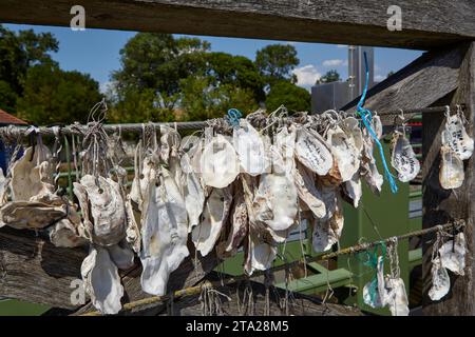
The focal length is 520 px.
<question>Of the two, the hanging oyster shell @ (163, 235) and the weathered wood plank @ (415, 84), which is closest to the camera?
A. the hanging oyster shell B. the weathered wood plank</question>
<answer>A</answer>
<question>how wide the weathered wood plank @ (415, 84) is?
A. 0.034 metres B. 0.047 metres C. 0.067 metres</question>
<answer>C</answer>
<question>Determine the length of the hanging oyster shell @ (163, 235).
A. 0.037 metres B. 0.134 metres C. 0.070 metres</question>
<answer>B</answer>
<question>How wide is the hanging oyster shell @ (163, 235), for grasping purposes?
A. 0.023 metres B. 0.050 metres</question>
<answer>B</answer>
